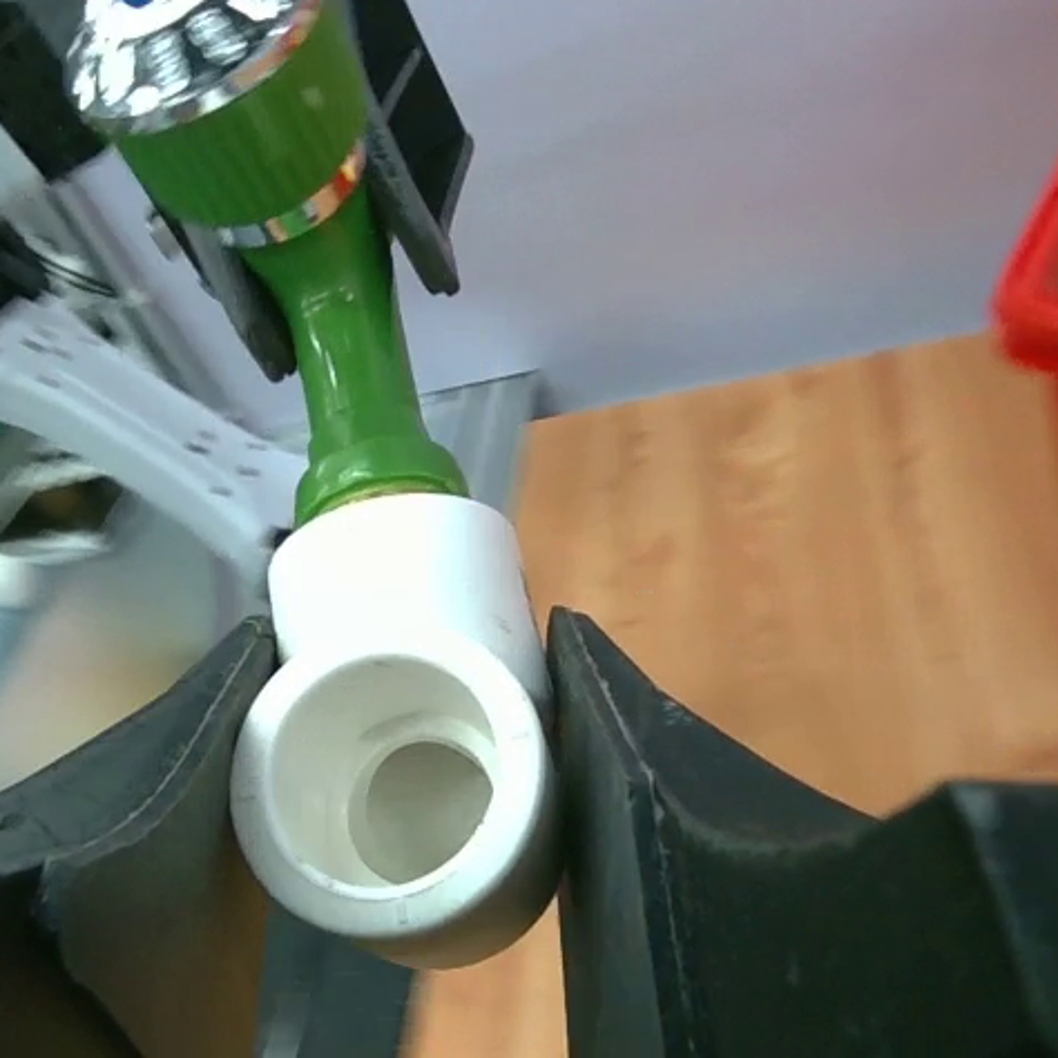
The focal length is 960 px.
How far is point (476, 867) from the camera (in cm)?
10.2
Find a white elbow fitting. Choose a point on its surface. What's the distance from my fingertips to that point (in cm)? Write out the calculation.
Where the fingertips would meet: at (378, 633), depth ≈ 14.9 cm
White elbow fitting: at (396, 780), depth ≈ 12.1 cm
Ahead = object depth - fingertip depth = 12.1 - 14.9 = -2.8 cm
Right of the fingertips ≈ 0.3 cm
Down from the fingertips ≈ 1.5 cm
Distance = √(ahead² + right² + down²) = √((-2.8)² + 0.3² + 1.5²) = 3.2 cm
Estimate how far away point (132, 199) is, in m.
0.759
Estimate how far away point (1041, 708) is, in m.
0.435
